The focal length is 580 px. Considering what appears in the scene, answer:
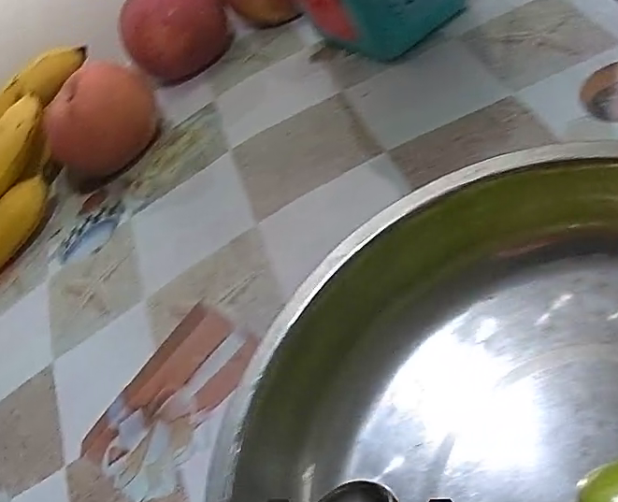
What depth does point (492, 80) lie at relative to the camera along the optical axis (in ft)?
0.844

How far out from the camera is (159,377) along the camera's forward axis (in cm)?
24.4

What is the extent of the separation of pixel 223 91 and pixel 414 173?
0.160 metres

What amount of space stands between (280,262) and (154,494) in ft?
0.364

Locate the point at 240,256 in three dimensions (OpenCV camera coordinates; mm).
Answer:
(-31, 2, 258)

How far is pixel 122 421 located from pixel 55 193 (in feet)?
0.701

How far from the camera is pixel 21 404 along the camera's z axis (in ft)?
0.918

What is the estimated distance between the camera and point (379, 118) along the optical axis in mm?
272

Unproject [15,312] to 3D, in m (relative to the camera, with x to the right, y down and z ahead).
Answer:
(-0.183, 0.030, 0.323)

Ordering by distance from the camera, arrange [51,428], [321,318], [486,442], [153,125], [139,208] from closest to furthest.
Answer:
[486,442], [321,318], [51,428], [139,208], [153,125]

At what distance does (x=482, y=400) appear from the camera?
0.584 feet

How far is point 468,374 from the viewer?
0.185 metres

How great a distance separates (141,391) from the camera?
0.244 metres

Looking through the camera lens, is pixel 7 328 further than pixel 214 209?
Yes

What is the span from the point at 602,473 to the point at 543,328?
0.210 feet

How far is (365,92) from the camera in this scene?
0.289 metres

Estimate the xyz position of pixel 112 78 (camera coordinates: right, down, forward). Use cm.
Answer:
(-11.7, -10.7, 32.0)

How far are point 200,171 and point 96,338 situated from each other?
4.09 inches

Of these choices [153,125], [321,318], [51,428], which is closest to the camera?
[321,318]

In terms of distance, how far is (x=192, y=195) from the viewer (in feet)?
0.979

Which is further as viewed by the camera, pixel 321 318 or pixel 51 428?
pixel 51 428

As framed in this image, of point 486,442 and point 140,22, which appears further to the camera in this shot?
point 140,22

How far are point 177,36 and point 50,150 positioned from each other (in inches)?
4.60
